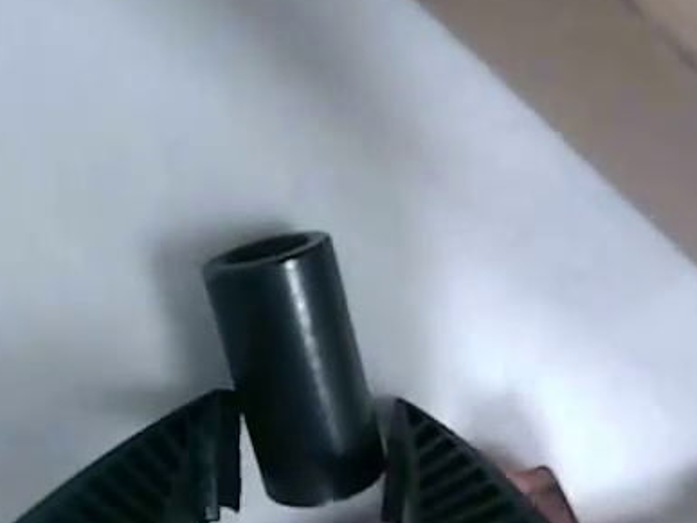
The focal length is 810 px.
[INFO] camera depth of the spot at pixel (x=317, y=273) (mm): 108
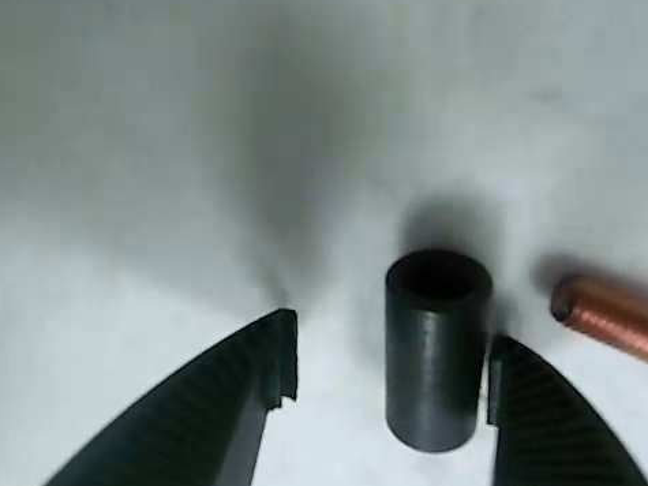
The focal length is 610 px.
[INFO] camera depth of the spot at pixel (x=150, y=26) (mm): 110
